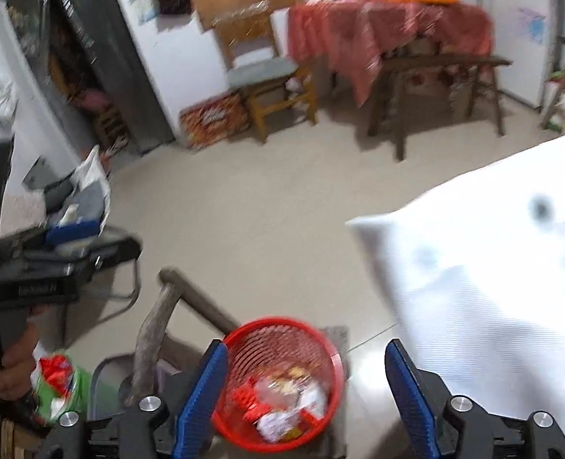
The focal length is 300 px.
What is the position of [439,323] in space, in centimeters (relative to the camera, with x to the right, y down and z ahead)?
(7.7, 4.5, 12.7)

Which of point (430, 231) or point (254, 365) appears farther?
point (254, 365)

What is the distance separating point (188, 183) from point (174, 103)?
659 millimetres

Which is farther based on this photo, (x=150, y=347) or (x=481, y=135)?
(x=481, y=135)

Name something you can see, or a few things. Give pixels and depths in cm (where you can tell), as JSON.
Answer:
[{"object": "foam net", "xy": [275, 426]}, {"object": "green bag", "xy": [59, 385]}, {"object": "basket", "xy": [278, 323], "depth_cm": 44.7}]

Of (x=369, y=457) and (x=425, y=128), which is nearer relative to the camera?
(x=369, y=457)

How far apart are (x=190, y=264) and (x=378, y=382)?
0.85 metres

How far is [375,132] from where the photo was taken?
1554 millimetres

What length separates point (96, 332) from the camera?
105.0 centimetres

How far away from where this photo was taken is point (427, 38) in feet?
3.66

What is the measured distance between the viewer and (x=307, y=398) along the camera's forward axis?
41.9 cm

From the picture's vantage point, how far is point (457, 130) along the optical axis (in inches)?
58.54

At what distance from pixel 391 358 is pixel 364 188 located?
123.9 cm

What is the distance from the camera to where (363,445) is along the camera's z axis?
0.60 meters

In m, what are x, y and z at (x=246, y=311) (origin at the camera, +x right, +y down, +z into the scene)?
(-0.125, 0.272, 0.975)

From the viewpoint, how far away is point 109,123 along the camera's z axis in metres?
2.45

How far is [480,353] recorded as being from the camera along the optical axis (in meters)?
0.11

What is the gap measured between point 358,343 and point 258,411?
18.50 inches
